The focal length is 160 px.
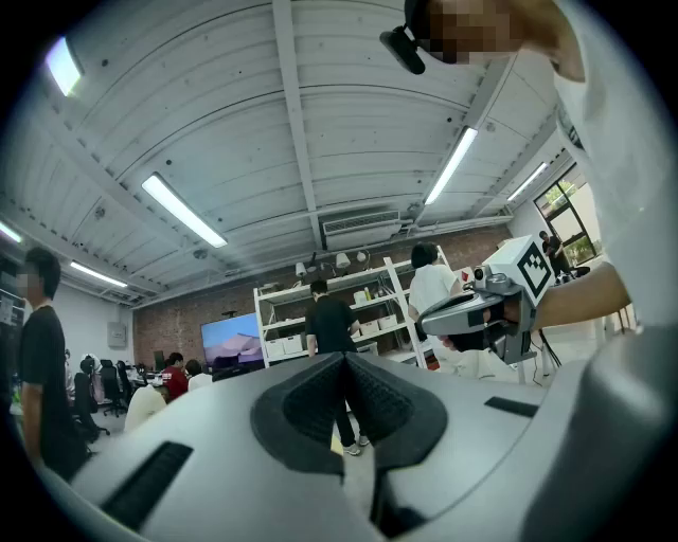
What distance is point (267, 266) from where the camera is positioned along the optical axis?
9.316ft

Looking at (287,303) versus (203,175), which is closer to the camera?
(203,175)

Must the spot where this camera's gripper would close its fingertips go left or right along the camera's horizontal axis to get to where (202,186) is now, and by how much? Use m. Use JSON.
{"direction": "left", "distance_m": 1.550}

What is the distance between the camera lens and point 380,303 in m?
2.71

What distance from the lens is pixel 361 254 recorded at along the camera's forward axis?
8.089ft

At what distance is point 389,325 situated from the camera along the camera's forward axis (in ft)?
6.85

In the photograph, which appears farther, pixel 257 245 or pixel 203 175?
pixel 257 245

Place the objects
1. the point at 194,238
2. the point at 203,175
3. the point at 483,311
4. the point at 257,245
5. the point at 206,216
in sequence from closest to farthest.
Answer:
the point at 483,311 < the point at 203,175 < the point at 206,216 < the point at 194,238 < the point at 257,245

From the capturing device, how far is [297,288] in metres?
2.19

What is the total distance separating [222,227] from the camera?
1.99 m

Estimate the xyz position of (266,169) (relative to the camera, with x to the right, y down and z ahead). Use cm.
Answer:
(-80.7, -110.3, 146.7)

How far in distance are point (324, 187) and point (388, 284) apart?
189.2 centimetres

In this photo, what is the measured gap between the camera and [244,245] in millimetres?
2547

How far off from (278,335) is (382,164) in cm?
296.4

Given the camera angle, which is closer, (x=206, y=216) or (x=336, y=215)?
(x=206, y=216)

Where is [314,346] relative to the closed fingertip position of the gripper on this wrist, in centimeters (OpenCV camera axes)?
(-27.1, 67.5, 135.0)

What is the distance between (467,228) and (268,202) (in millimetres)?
4247

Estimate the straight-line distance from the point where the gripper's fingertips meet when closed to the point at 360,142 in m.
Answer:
1.98

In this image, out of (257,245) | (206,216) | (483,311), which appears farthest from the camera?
(257,245)

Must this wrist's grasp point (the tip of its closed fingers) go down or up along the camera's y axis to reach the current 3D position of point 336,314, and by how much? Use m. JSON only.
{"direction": "down", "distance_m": 0.361}

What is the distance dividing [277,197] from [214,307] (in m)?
2.50

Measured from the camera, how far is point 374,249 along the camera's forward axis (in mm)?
3146

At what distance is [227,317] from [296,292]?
153.0 cm

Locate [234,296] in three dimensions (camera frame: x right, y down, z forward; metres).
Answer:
(-2.056, 0.486, 2.744)

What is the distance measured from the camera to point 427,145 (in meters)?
1.56

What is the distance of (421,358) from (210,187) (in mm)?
3331

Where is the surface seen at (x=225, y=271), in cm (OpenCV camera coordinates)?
(-236.3, -0.6, 284.9)
